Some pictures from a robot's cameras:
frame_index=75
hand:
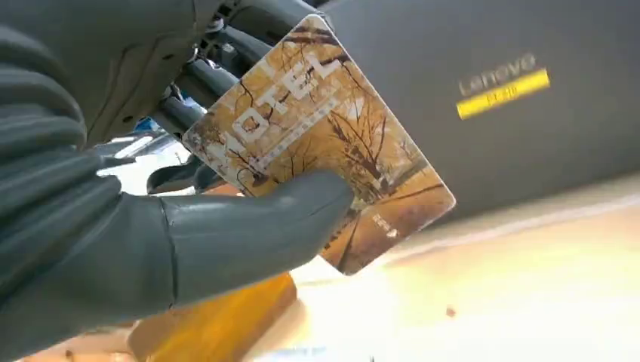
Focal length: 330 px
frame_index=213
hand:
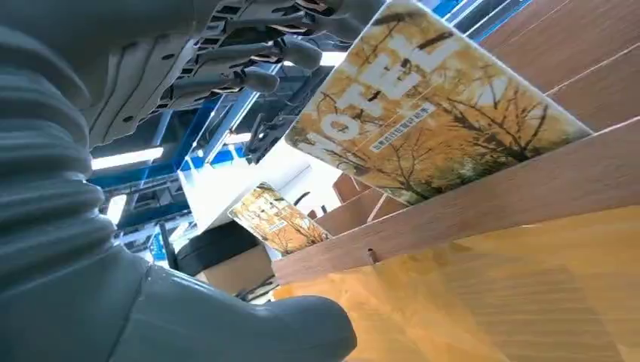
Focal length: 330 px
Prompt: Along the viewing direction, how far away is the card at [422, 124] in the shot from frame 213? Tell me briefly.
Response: Roughly 7.6 cm from the viewpoint.

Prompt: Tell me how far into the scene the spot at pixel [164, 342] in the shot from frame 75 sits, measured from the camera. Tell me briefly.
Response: 21.1 cm from the camera.

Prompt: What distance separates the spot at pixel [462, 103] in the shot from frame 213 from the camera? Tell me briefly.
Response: Around 6.8 cm.

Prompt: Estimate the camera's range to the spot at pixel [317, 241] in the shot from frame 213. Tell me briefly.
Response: Approximately 14.7 cm.

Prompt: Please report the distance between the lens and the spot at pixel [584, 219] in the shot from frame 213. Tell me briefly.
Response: The camera is 6.6 cm from the spot at pixel [584, 219] in the shot from frame 213.

